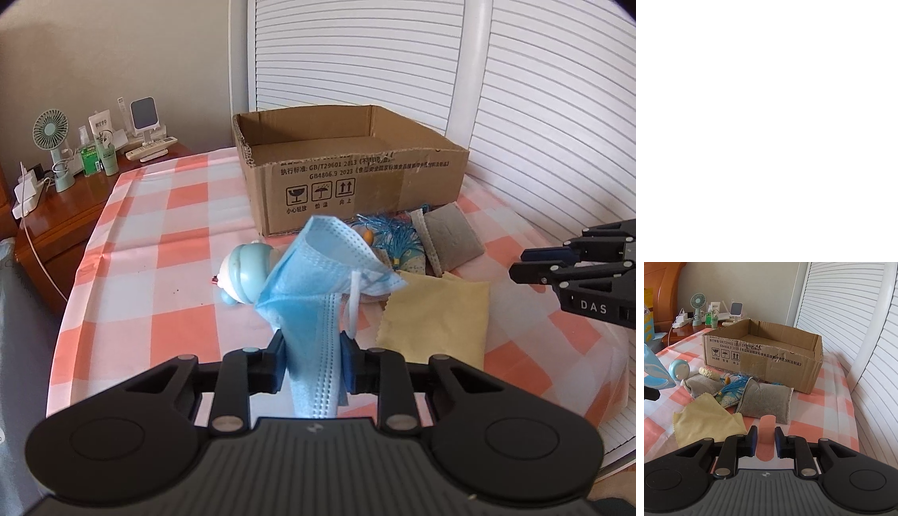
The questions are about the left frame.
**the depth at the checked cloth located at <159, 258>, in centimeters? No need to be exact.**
27

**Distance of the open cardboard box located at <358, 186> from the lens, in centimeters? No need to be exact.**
28

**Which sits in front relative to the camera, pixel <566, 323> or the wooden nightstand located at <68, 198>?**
pixel <566, 323>

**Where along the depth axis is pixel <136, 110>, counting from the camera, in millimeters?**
556

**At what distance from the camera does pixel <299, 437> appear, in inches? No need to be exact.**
2

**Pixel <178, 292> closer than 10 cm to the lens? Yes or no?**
no

